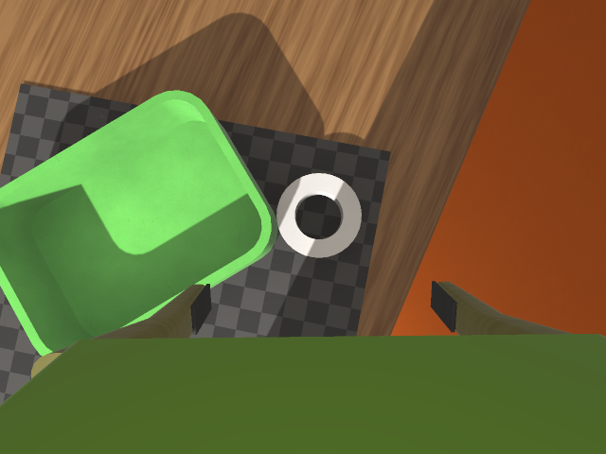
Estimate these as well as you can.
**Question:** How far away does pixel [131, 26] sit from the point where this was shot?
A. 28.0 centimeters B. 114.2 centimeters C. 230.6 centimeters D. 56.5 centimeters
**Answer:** A. 28.0 centimeters

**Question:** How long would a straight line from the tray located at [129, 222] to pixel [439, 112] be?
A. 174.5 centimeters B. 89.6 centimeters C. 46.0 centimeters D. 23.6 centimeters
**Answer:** D. 23.6 centimeters

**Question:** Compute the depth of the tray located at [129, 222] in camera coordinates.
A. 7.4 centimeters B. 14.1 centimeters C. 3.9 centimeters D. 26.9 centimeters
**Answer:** D. 26.9 centimeters

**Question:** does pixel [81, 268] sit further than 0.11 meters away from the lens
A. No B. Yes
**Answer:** B. Yes

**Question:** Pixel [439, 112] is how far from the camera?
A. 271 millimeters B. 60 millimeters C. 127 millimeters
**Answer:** A. 271 millimeters

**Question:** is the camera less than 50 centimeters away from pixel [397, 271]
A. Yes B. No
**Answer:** A. Yes

